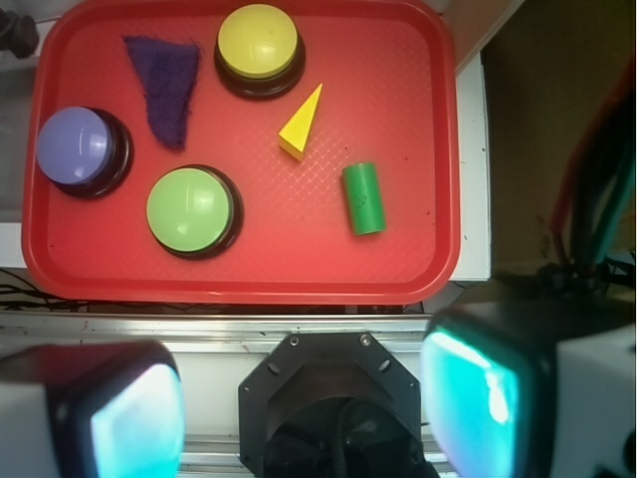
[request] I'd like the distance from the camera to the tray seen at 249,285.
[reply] ~30.1 cm
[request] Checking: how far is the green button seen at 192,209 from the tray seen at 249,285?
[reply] ~8.4 cm
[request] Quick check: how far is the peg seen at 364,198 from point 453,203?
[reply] ~8.6 cm
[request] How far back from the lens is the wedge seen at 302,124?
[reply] ~27.9 cm
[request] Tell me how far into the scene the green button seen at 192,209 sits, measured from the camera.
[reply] ~27.0 cm
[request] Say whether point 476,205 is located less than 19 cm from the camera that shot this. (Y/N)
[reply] N
